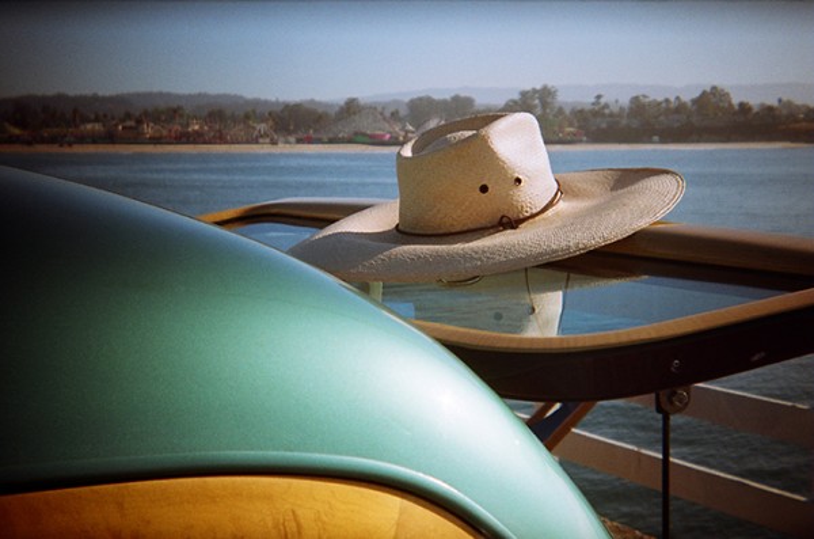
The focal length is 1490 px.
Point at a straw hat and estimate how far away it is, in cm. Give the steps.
Location: (487, 208)
Endpoints: (289, 251), (680, 178)
Span in pixels = sqrt((680 - 289)**2 + (251 - 178)**2) = 398 px
Actual span ~ 37.7 cm
Distance from the camera = focal length * actual span / span in pixels = 1490 * 37.7 / 398 = 141.1 cm
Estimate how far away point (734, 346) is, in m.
1.03
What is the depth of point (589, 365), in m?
1.03
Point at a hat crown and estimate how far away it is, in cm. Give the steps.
Location: (474, 175)
Endpoints: (399, 196), (547, 154)
Span in pixels = sqrt((547 - 399)**2 + (196 - 154)**2) = 154 px
Actual span ~ 14.9 cm
Distance from the camera = focal length * actual span / span in pixels = 1490 * 14.9 / 154 = 144.2 cm
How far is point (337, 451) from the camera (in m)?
0.69
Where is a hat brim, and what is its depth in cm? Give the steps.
Location: (495, 247)
Endpoints: (289, 253), (683, 193)
Span in pixels = sqrt((683 - 289)**2 + (253 - 193)**2) = 399 px
Actual span ~ 35.4 cm
Distance from the camera = focal length * actual span / span in pixels = 1490 * 35.4 / 399 = 132.2 cm
